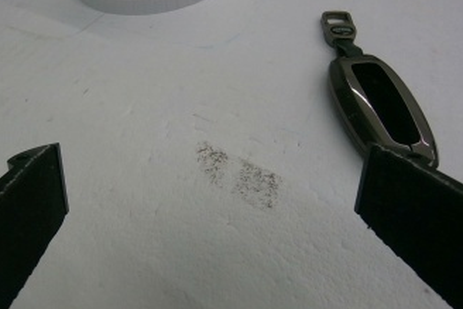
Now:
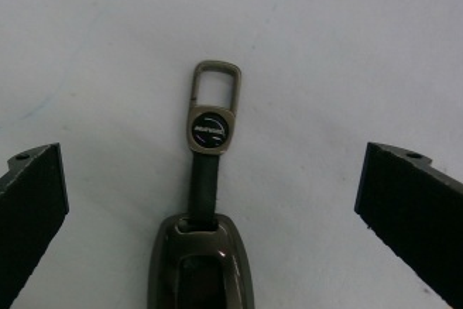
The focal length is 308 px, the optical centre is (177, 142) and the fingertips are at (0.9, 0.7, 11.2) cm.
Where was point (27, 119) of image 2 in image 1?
[228, 43]
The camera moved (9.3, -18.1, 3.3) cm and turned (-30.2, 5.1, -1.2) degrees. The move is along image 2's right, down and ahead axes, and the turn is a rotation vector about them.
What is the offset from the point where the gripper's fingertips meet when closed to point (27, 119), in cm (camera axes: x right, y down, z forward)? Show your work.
Same point in image 1: (228, 43)
Lens distortion: small
Corrected for the turn = (228, 43) rotated by (30.2, -5.1, 1.2) degrees = (220, -195)
Parallax in y = -195 - 119 = -314 px
Pixels from centre = -195 - 142 = -337 px
Depth = (focal length * move down - pixels from centre * move ahead) / parallax = (308 * (-18.1) - (-337) * 3.3) / (-314) = (-5574.8 - (-1112.1)) / (-314) = -4462.7 / (-314) = 14.2 cm
Right of the camera = (x - centre x) * depth / focal length = (27 - 177) * 14.2 / 308 = -6.9 cm
Down from the camera = (y - centre y) * depth / focal length = (119 - 142) * 14.2 / 308 = -1.1 cm
Offset = (right, down, depth) - fingertips = (-6.9, -1.1, 14.2) - (0.9, 0.7, 11.2) = (-7.8, -1.8, 3.0) cm
Between the fingers? no
